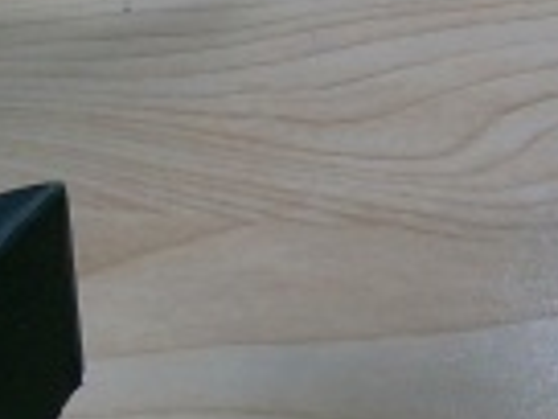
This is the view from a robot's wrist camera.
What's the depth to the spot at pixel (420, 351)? 92 millimeters.
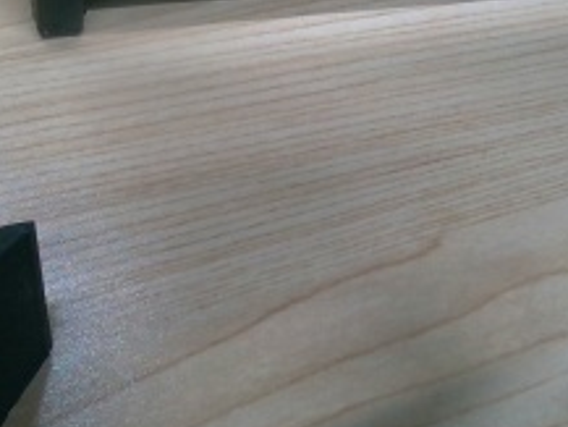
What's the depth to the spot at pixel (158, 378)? 113 millimeters.
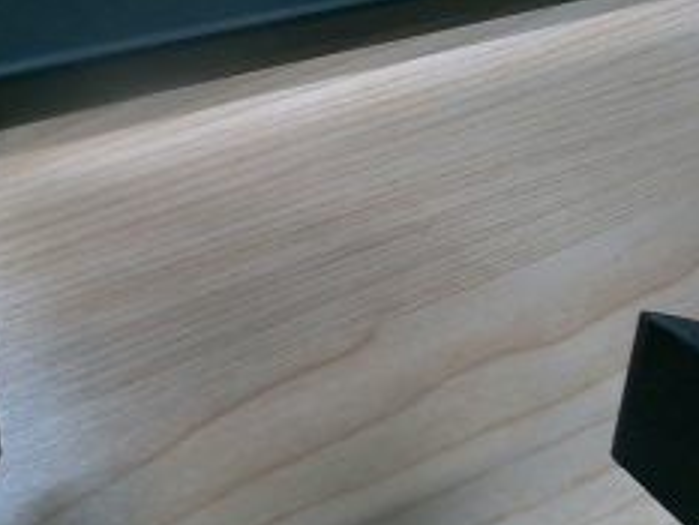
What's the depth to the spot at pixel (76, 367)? 135 millimeters.
